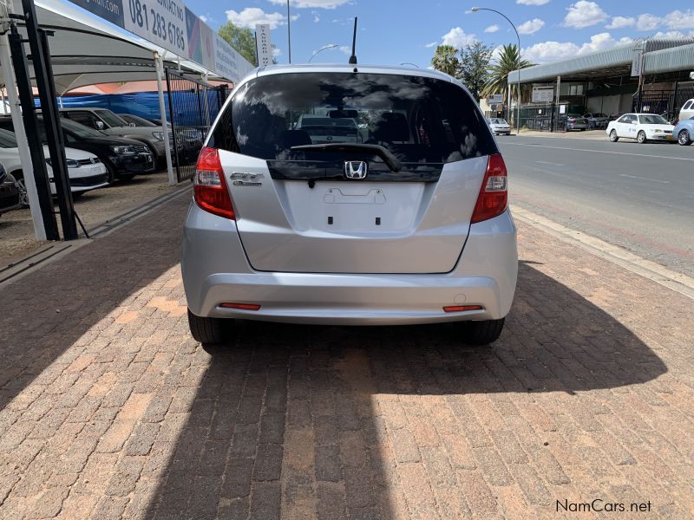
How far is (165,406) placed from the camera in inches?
121

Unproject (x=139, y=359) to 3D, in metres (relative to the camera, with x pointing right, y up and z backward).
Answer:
(-1.34, -0.64, -3.69)

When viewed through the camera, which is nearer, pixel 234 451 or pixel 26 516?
pixel 26 516

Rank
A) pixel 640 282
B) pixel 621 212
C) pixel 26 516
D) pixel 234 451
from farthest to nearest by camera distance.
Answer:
1. pixel 621 212
2. pixel 640 282
3. pixel 234 451
4. pixel 26 516

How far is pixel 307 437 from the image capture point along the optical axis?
2779 millimetres

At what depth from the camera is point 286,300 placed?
10.1 feet

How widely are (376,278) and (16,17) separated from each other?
5.87 meters

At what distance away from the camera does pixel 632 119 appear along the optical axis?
1178 inches

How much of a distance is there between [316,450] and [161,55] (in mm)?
13622

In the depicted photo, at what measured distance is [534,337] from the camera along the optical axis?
13.2ft

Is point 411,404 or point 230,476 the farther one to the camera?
point 411,404

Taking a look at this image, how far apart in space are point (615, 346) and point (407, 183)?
1965 millimetres

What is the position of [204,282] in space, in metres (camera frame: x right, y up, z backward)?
(-0.79, -0.13, -3.17)

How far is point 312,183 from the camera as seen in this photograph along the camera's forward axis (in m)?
3.04

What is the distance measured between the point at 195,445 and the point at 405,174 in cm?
171

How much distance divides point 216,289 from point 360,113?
1290 mm

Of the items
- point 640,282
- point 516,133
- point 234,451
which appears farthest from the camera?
point 516,133

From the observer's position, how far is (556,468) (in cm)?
254

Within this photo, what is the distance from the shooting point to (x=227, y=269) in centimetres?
311

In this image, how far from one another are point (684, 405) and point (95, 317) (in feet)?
13.2

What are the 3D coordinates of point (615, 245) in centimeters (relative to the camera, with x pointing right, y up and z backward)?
(321, 17, -687)

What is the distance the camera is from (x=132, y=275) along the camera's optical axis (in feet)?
18.5

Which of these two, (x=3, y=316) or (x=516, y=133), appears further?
(x=516, y=133)
